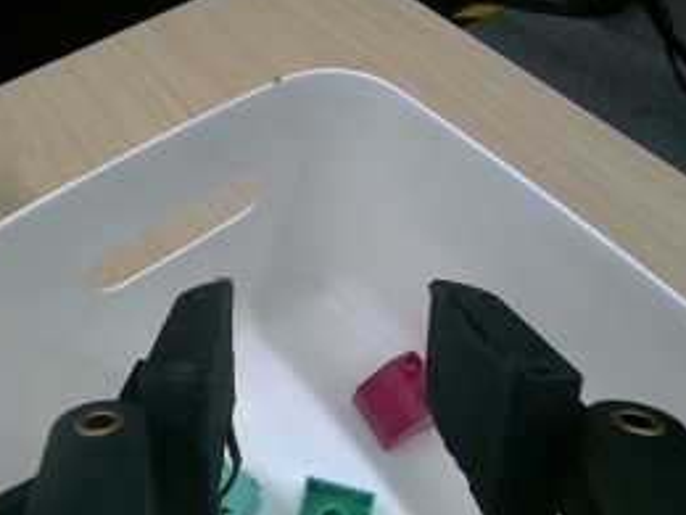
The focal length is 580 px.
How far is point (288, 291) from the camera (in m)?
0.325
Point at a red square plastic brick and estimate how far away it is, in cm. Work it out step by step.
Position in the image: (389, 400)
Endpoints: (381, 368), (416, 434)
Size in the image = √((416 - 381)² + (434 - 368)²) = 75 px
Real size ≈ 3.4 cm
Depth = focal length · real size / size in the image = 580 · 3.4 / 75 = 26.3 cm
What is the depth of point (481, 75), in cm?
44.1
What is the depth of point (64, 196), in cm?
19.4
